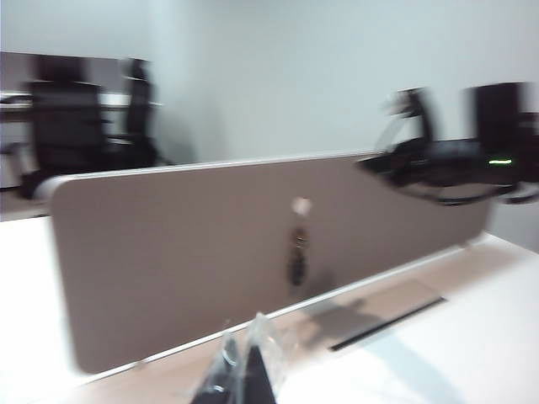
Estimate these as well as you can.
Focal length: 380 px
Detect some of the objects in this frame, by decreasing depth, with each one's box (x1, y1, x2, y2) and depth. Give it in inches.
white desk: [0, 92, 162, 113]; 135.7 in
black office chair: [113, 59, 159, 167]; 120.6 in
black office chair: [19, 55, 110, 199]; 99.0 in
white desk: [0, 218, 539, 404]; 30.1 in
dark keychain: [290, 227, 308, 286]; 29.8 in
brown desk divider panel: [51, 156, 488, 373]; 22.8 in

